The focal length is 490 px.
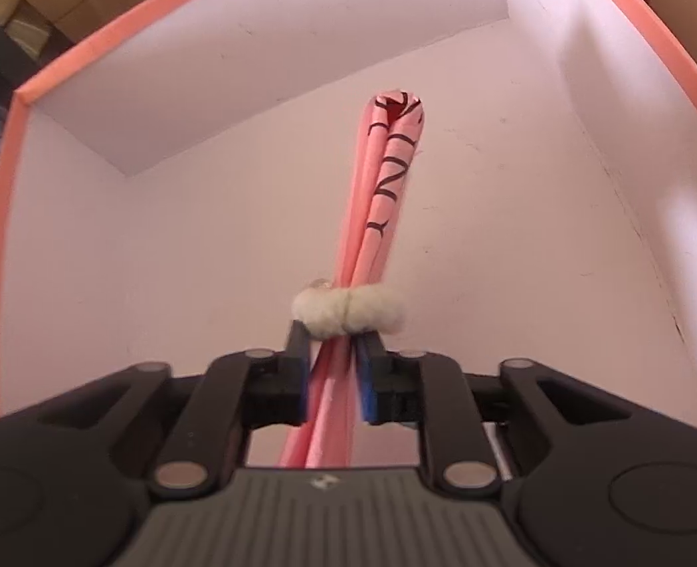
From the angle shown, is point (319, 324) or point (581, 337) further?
point (581, 337)

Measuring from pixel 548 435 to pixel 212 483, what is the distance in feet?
0.158

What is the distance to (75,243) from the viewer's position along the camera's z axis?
0.882 feet

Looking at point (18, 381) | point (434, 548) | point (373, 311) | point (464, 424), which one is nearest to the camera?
point (434, 548)

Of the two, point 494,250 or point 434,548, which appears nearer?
point 434,548

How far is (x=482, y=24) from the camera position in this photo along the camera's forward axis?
0.906ft

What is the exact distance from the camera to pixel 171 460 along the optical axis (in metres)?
0.063

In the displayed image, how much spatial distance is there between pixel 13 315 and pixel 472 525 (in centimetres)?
24.6

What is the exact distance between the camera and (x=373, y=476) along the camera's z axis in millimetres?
62

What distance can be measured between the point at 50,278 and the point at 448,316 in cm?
21.7

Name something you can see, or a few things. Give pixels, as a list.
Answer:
- fluffy white band (345, 312)

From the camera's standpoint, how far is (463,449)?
0.219ft

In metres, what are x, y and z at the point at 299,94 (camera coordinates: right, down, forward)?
(-0.032, -0.122, 0.303)

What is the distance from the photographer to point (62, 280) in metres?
0.252

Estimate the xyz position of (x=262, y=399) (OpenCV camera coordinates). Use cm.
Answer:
(-1.6, 2.3, 9.4)

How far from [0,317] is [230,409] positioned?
0.201 meters

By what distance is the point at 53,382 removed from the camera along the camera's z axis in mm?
224

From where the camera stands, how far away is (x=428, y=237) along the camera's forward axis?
9.73 inches
